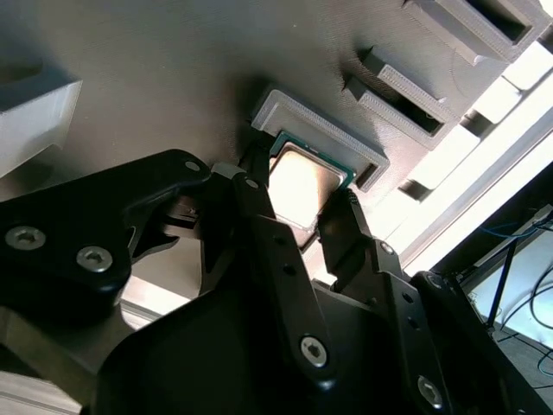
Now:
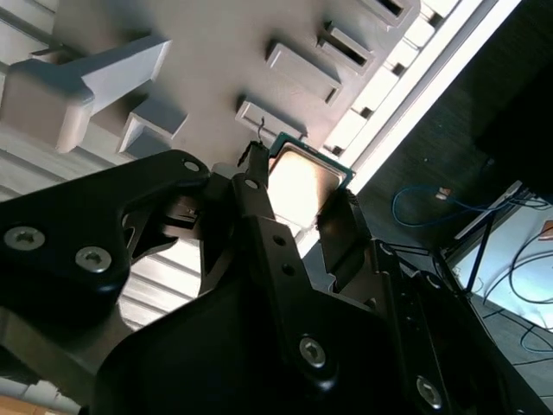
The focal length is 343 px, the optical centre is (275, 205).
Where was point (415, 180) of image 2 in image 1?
hidden
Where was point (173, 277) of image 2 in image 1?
hidden
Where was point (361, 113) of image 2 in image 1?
[411, 192]
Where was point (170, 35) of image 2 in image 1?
[78, 73]
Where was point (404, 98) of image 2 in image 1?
[485, 171]
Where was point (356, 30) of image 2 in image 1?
[418, 65]
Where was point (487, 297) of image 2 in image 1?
[506, 324]
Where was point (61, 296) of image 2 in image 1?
on the gripper
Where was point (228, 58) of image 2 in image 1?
[186, 111]
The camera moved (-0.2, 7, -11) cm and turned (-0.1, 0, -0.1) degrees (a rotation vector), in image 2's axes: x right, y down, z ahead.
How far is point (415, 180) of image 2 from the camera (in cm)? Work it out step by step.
In image 1: hidden, so can't triangulate
Depth ≈ 128.1 cm
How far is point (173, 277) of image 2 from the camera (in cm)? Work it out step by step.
In image 1: hidden, so can't triangulate
Depth ≈ 38.5 cm
